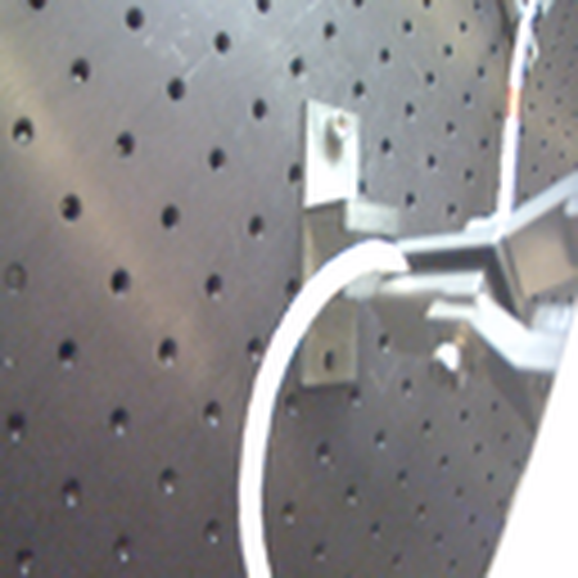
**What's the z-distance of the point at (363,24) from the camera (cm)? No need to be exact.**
Measured from the camera, the point at (363,24) is 20 centimeters away.

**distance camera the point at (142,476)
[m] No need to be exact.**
The point at (142,476) appears at a camera distance of 0.15 meters.

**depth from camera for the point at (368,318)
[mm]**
The distance from the camera to the point at (368,318) is 205 millimeters.

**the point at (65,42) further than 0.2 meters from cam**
No

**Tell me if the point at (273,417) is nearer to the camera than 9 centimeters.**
No

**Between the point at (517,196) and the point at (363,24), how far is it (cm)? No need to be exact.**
distance from the point at (363,24) to the point at (517,196) is roughly 15 centimeters

